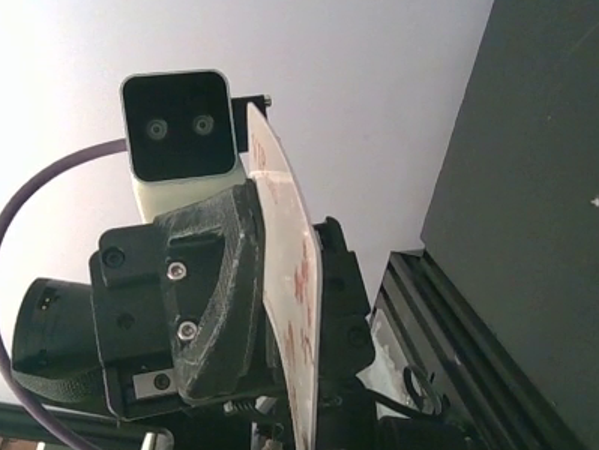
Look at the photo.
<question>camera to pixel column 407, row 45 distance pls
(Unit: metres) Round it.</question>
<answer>The depth is 0.60 m.</answer>
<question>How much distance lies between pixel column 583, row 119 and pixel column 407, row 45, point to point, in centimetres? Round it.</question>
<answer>About 28 cm.</answer>
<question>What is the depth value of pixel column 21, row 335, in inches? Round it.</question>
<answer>Close to 10 in.</answer>
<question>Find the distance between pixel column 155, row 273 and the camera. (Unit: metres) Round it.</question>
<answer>Estimated at 0.21 m.</answer>
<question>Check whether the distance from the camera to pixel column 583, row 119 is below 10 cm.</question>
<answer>No</answer>
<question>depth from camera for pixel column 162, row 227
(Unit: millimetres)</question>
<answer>Estimated at 206 mm.</answer>
